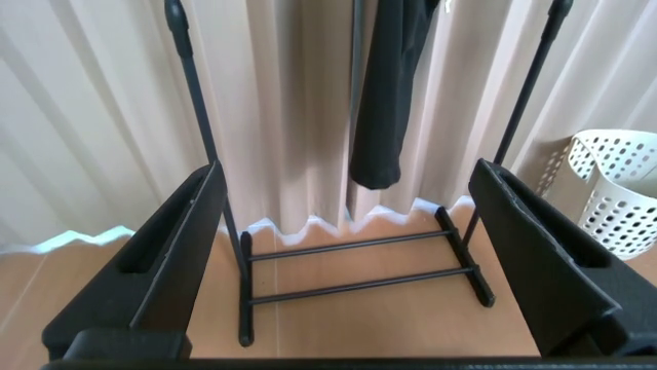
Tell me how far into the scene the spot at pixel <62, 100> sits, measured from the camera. 34.4 inches
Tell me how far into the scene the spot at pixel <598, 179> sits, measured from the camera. 39.3 inches
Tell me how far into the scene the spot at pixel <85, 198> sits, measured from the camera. 44.2 inches
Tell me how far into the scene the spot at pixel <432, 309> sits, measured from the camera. 41.7 inches
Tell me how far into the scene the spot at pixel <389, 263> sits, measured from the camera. 46.8 inches
